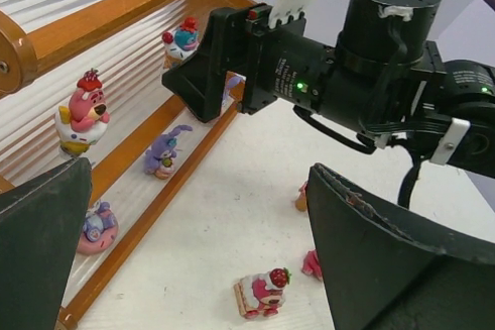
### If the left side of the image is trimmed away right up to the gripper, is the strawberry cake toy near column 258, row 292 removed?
No

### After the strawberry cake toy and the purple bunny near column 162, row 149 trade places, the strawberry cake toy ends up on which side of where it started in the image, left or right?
Left

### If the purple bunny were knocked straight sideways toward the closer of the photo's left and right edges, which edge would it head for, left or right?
Left

